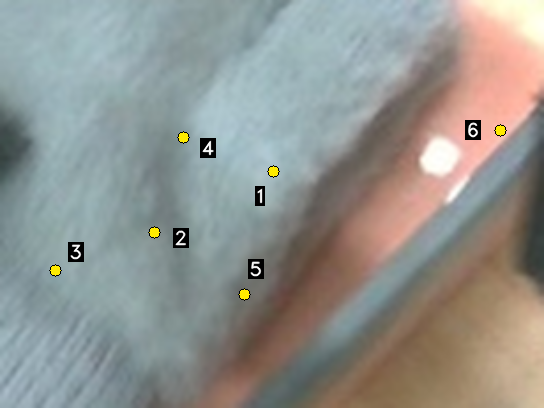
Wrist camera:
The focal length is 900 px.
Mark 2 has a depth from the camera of 17.4 centimetres.
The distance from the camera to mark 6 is 23.5 centimetres.
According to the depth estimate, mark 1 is 17.9 centimetres from the camera.
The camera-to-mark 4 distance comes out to 18.0 centimetres.
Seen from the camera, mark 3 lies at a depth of 16.9 centimetres.
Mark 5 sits 18.3 centimetres from the camera.
